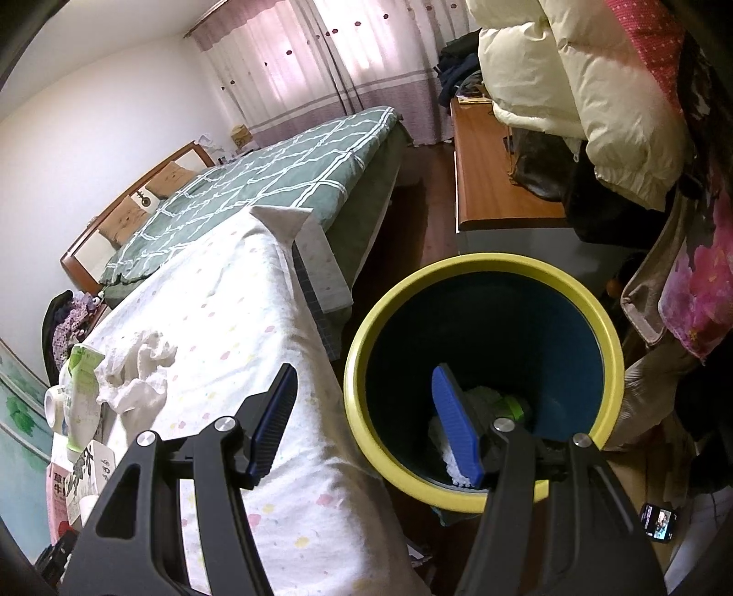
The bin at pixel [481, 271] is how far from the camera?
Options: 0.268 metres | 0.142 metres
0.268 metres
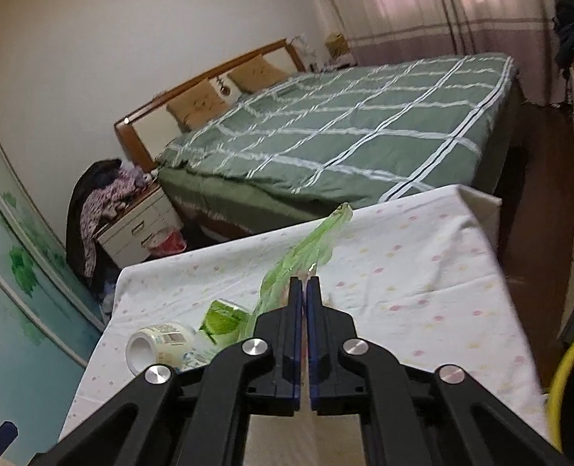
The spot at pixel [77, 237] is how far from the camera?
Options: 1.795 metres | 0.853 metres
1.795 metres
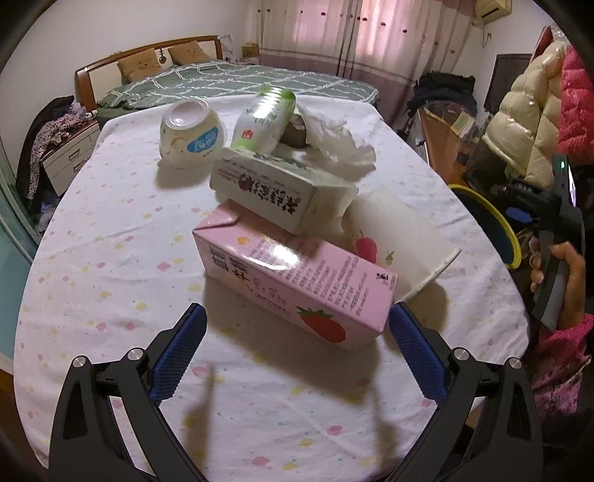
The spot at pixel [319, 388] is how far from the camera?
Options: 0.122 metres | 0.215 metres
0.122 metres
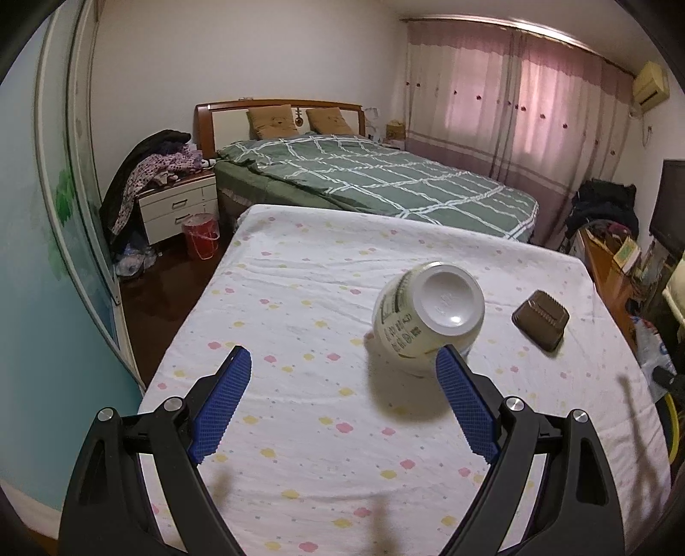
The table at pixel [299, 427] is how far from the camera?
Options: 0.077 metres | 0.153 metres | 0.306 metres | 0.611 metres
0.153 metres
